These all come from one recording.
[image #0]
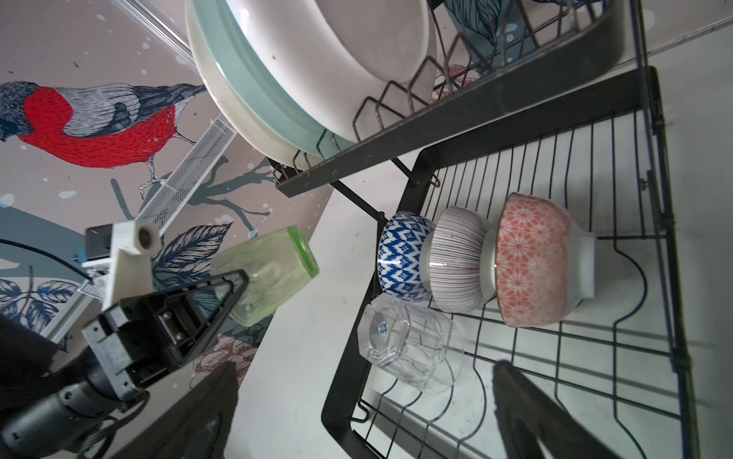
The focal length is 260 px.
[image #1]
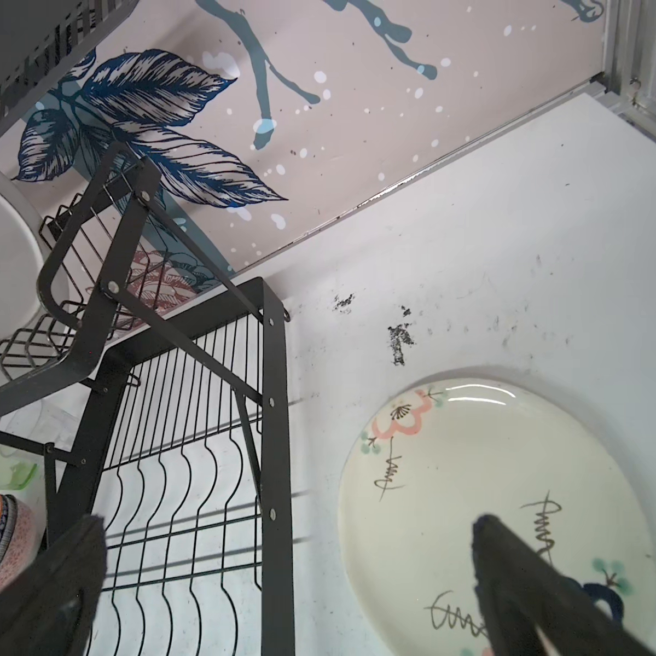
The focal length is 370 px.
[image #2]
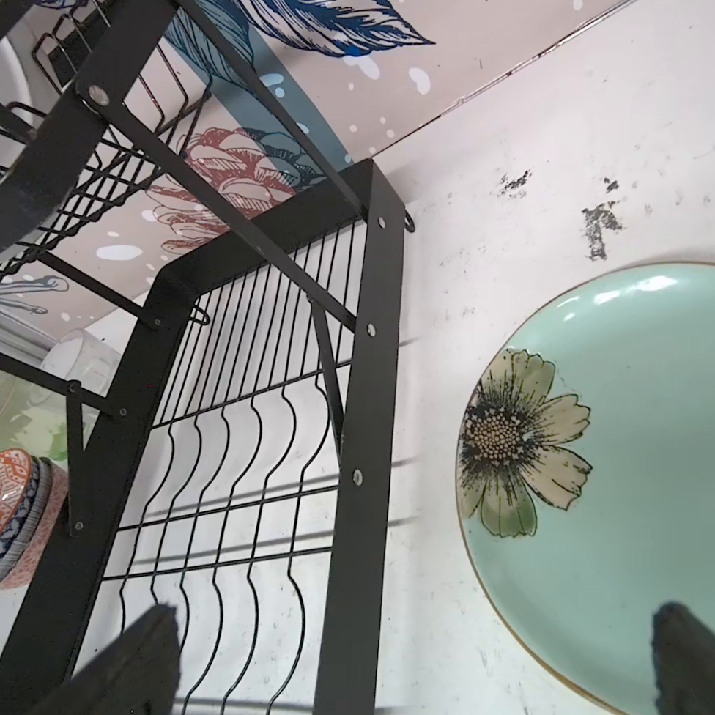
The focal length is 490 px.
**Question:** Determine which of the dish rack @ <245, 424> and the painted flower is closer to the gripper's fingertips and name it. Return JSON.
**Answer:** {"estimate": "painted flower"}

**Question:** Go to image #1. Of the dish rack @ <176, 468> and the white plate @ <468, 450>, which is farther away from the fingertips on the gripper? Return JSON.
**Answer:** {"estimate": "dish rack"}

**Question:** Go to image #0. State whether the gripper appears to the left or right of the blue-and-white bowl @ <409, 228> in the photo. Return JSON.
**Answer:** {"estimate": "left"}

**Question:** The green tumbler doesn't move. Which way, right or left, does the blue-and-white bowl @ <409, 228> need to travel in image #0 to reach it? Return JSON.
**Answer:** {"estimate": "left"}

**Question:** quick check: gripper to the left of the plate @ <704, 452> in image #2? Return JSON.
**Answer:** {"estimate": true}

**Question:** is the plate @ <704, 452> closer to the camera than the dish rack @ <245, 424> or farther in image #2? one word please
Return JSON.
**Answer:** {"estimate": "closer"}

